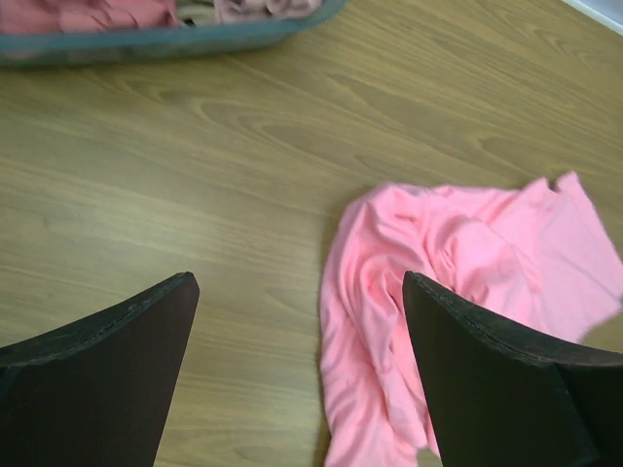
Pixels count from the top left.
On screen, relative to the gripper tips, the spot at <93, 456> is lower.
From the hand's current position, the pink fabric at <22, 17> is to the left.
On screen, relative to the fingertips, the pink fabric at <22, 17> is higher.
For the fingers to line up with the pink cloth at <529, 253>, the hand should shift 25.3 cm right.
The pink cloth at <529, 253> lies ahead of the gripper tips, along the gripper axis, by 17.8 cm.
